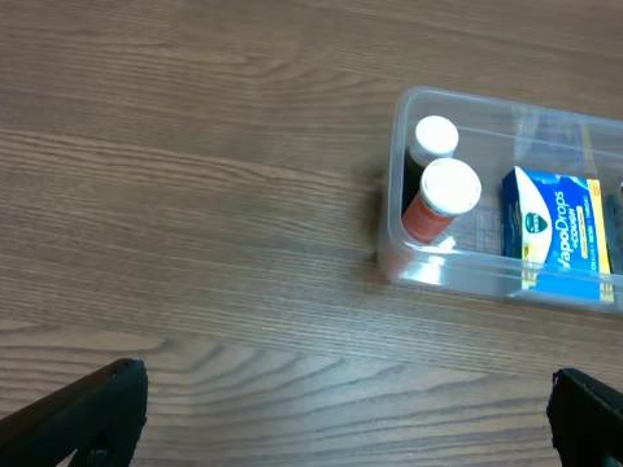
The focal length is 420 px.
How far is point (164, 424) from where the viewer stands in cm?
30.3

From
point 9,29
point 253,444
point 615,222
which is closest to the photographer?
point 253,444

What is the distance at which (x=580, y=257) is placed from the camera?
1.069 feet

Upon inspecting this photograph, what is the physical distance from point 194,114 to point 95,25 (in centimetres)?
14.7

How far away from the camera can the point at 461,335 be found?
0.337 meters

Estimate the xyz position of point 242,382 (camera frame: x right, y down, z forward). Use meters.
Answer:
(-0.050, 0.110, 0.316)

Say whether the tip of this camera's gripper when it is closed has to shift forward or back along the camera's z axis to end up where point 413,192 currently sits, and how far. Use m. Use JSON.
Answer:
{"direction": "forward", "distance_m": 0.200}

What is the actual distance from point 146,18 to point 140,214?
22.1 centimetres

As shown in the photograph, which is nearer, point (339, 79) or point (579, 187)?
point (579, 187)

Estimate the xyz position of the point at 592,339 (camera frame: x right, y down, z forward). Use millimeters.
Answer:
(243, 91, 342)

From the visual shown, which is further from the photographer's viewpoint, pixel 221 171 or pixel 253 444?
pixel 221 171

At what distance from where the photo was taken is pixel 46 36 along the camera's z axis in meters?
0.426

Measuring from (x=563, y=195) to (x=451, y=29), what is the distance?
0.796 ft

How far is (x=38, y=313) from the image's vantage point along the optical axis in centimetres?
32.7

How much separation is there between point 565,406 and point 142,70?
1.447ft

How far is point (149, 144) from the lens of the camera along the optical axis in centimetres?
38.7

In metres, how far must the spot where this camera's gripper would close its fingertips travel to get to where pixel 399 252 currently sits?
0.181

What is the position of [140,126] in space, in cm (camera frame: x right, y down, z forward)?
(-15.3, -9.7, 39.4)

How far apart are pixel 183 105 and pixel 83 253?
6.28 inches

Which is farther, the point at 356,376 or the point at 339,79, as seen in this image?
the point at 339,79

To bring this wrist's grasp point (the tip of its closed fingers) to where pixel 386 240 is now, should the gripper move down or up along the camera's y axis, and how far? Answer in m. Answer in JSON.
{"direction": "up", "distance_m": 0.029}

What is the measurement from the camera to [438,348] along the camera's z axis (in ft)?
1.092

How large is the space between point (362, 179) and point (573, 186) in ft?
0.612

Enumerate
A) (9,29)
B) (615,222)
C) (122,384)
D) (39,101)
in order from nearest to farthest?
(122,384) < (615,222) < (39,101) < (9,29)

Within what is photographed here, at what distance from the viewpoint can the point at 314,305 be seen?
0.340 meters

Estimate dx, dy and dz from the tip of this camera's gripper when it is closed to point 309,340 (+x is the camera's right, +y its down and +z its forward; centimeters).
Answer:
(-0.8, 5.0, 23.5)

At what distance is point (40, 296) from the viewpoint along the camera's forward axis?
33.2 centimetres
